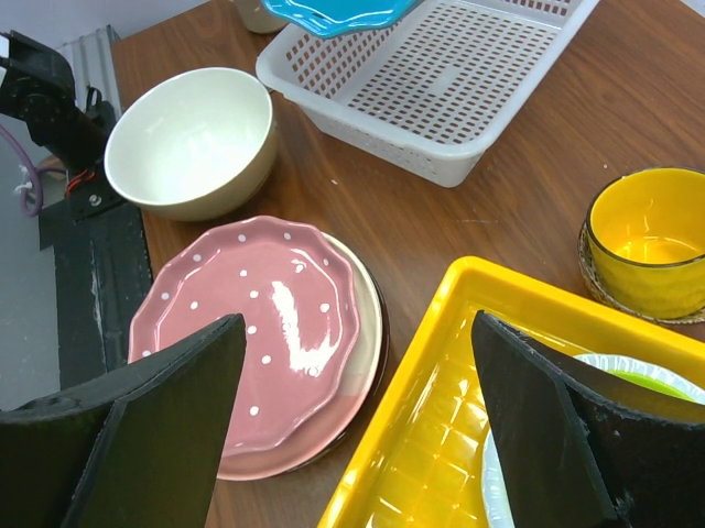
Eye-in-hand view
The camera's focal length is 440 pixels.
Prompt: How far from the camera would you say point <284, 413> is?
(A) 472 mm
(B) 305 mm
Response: (B)

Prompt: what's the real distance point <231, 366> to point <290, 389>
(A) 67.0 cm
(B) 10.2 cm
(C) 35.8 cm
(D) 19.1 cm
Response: (D)

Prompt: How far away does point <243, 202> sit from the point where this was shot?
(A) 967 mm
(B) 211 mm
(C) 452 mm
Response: (C)

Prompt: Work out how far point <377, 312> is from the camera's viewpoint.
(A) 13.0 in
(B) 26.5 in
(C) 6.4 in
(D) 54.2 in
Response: (A)

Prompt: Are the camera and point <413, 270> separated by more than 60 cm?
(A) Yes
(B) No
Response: (B)

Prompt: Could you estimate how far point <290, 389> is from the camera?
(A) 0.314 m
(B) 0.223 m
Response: (A)

